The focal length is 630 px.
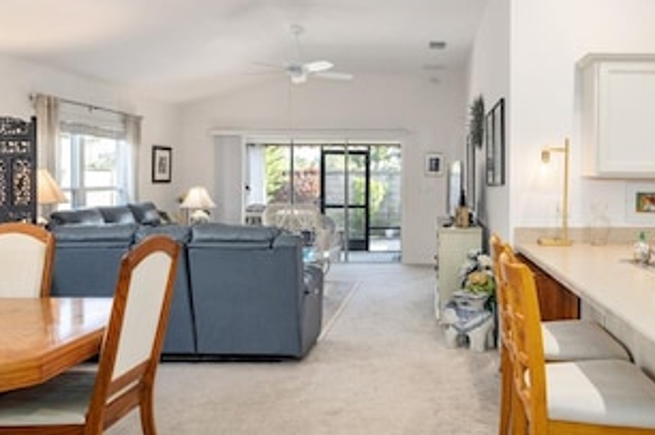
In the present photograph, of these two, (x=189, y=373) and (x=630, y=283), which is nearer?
(x=630, y=283)

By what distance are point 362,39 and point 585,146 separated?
4.05 meters

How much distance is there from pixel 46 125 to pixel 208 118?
3195mm

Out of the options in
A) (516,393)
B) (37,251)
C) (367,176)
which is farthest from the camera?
(367,176)

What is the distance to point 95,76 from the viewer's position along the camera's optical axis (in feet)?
26.4

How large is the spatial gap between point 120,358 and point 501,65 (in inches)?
129

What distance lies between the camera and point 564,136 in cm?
391

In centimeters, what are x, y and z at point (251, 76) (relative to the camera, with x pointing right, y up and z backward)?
(-103, 207, -937)

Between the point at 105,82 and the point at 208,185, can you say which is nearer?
the point at 105,82

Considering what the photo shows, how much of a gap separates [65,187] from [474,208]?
186 inches

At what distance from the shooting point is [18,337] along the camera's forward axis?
236cm

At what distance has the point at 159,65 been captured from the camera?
7.95m

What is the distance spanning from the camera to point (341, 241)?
398 inches

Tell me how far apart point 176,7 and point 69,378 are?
14.1 ft

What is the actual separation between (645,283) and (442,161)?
722cm

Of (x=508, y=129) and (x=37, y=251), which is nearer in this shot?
(x=37, y=251)

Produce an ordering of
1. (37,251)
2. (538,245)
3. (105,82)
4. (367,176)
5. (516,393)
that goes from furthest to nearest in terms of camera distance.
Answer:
1. (367,176)
2. (105,82)
3. (538,245)
4. (37,251)
5. (516,393)

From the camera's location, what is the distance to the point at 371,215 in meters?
10.2

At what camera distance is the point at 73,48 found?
679 centimetres

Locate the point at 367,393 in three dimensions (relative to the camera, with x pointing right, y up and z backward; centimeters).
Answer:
(25, -100, -368)

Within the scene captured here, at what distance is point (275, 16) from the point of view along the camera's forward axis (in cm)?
651

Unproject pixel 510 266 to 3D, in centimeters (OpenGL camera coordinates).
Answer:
(57, -15, -190)

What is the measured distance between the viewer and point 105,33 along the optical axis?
6.49 m
